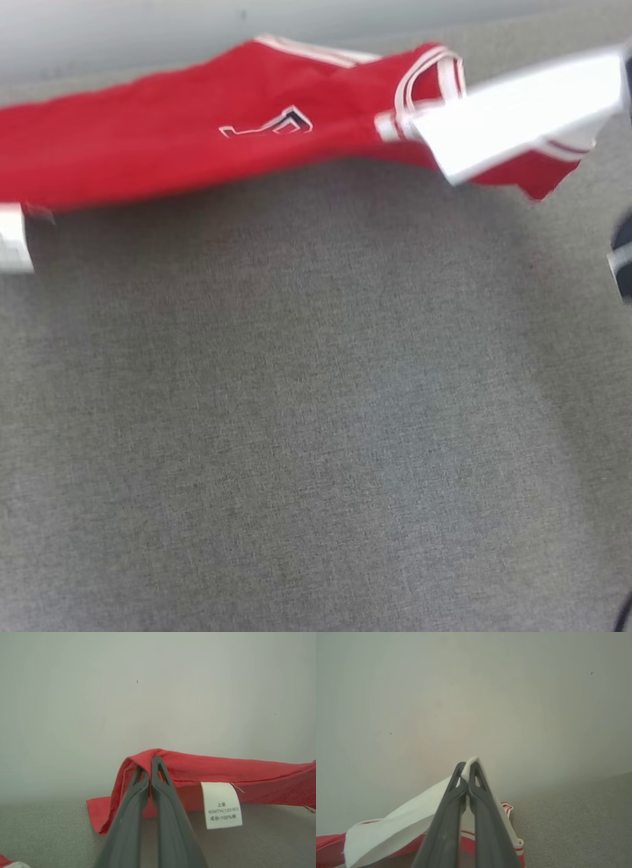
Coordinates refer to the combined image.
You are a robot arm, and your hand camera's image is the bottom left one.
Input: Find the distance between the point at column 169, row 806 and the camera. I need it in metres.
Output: 0.07
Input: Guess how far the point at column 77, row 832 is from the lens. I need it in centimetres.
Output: 24
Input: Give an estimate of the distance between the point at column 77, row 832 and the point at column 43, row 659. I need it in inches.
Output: 14
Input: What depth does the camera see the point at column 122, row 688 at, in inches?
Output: 16
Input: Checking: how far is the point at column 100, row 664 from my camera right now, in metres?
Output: 0.36
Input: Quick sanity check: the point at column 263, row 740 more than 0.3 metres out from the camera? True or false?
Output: True.
